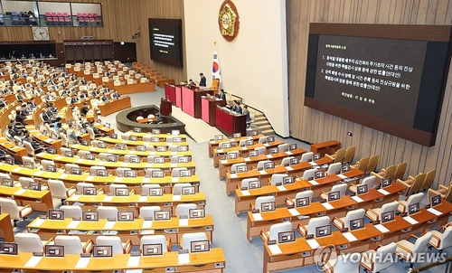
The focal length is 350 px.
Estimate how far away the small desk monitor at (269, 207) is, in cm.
769.5
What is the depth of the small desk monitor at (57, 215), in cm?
717.6
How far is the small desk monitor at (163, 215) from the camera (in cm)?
730.9
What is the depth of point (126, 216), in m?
7.301
